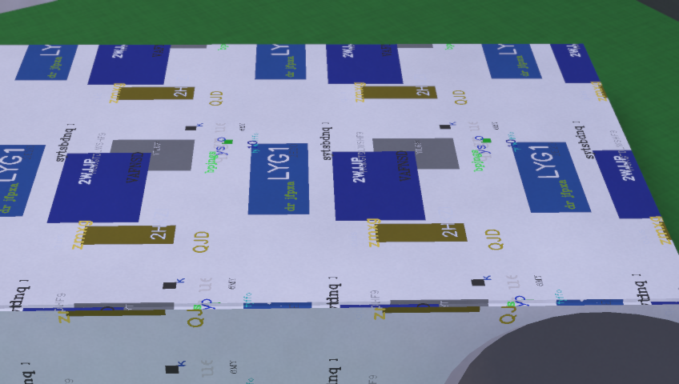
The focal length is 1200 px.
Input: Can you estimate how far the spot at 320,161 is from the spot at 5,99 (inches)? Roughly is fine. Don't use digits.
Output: Four inches
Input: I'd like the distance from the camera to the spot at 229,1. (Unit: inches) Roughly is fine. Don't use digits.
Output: Twenty inches
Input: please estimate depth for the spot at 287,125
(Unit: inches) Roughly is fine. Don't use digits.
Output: Fourteen inches
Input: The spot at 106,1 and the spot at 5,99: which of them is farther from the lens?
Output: The spot at 106,1
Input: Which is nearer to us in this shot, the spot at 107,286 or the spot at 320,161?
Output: The spot at 107,286
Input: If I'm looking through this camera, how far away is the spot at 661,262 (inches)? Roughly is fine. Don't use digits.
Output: Twelve inches
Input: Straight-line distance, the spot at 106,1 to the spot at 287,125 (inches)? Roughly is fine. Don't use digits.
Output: Seven inches
